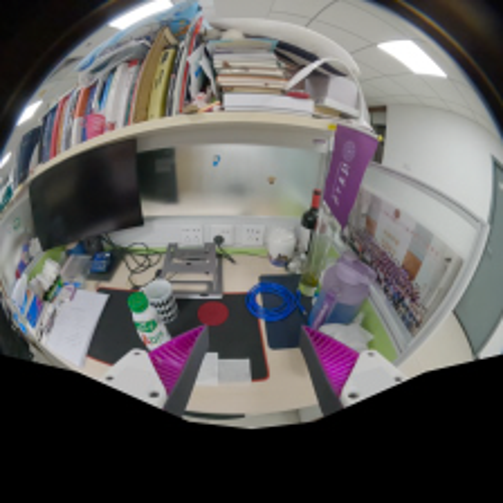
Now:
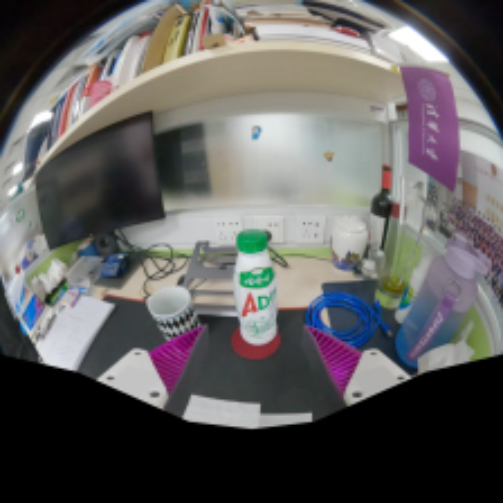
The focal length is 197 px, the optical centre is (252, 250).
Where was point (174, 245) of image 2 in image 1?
[148, 244]
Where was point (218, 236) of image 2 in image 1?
[184, 239]
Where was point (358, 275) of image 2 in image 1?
[286, 270]
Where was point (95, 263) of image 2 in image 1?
[85, 261]
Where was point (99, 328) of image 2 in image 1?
[100, 315]
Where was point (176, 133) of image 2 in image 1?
[152, 153]
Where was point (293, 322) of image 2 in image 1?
[236, 302]
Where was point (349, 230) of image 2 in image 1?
[280, 239]
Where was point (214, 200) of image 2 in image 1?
[181, 210]
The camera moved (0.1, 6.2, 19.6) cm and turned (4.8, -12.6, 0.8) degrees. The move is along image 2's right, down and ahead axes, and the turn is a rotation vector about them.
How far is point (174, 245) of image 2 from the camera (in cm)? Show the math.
Match in image 1: (148, 244)
Lens distortion: too large to triangulate
Depth by eye: about 63.7 cm
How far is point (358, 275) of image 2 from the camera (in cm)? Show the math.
Match in image 1: (286, 270)
Lens distortion: too large to triangulate
Depth by eye: about 47.9 cm
